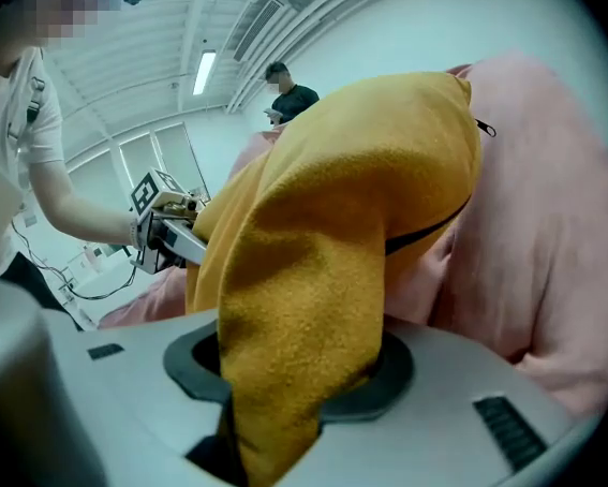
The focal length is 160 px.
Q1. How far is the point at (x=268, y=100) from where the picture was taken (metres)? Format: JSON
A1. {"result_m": 2.50}

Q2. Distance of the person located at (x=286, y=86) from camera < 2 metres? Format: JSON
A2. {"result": true}

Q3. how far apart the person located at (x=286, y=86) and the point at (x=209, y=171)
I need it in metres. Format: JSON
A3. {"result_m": 3.22}

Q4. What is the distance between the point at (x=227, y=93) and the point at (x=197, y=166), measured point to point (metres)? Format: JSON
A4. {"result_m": 1.93}

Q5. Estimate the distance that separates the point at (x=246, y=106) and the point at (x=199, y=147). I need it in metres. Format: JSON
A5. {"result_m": 1.55}

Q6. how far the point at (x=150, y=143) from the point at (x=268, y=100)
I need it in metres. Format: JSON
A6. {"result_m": 2.93}

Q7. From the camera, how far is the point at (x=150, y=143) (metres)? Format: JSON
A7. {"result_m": 2.36}

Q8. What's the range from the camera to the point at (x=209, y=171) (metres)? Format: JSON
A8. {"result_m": 3.35}

